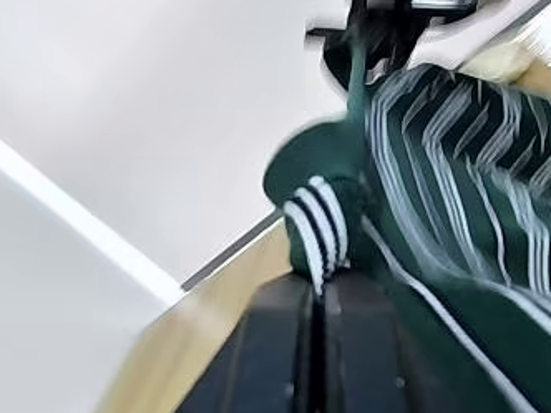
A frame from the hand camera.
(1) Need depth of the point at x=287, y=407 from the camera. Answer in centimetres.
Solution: 6.2 cm
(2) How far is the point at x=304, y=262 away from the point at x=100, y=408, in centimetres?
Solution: 89.5 cm
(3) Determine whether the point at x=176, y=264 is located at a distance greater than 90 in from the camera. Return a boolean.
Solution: false
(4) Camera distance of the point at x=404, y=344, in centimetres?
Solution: 6.8 cm
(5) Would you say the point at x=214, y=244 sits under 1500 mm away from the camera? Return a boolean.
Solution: true
